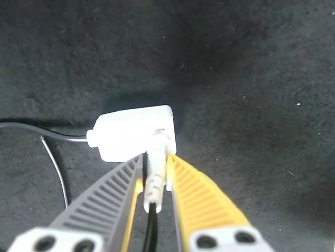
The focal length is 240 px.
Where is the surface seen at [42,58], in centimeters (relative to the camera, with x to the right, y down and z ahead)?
(-7.2, -3.9, 14.5)

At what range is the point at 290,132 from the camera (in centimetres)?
16.5

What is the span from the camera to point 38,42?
5.57 inches

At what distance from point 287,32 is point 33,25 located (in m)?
0.146

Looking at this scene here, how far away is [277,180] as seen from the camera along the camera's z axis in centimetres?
18.3

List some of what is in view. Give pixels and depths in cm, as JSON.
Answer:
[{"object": "boxy white socket", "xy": [130, 137], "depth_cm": 14.8}, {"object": "rounded plug", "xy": [153, 181], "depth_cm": 11.8}]

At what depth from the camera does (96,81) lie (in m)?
0.151

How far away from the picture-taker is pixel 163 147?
0.133m

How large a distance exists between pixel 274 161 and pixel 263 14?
101 millimetres

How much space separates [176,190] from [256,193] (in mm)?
112

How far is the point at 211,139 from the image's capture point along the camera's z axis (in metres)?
0.168

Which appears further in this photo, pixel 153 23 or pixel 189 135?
pixel 189 135

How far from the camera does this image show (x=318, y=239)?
211 millimetres

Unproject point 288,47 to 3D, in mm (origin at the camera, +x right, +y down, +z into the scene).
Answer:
(74, -45, 141)

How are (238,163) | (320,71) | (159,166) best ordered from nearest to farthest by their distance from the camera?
(159,166), (320,71), (238,163)

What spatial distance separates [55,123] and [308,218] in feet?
0.701

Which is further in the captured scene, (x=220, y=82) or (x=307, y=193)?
(x=307, y=193)

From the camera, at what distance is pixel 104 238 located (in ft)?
0.245
